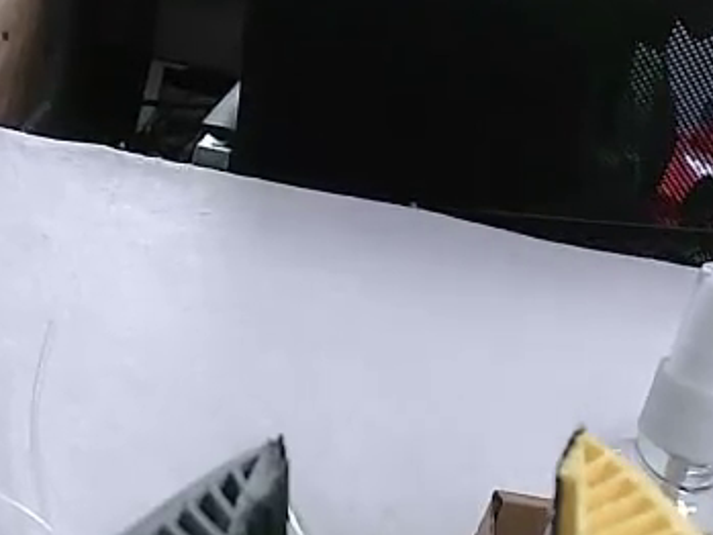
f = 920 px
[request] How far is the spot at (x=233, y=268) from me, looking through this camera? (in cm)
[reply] 52.5cm.
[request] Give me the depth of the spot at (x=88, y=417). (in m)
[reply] 0.411m.
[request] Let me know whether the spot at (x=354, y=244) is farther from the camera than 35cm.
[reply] Yes.
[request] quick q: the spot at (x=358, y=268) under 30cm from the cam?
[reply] No.
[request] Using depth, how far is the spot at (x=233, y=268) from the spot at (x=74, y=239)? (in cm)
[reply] 9.1cm.
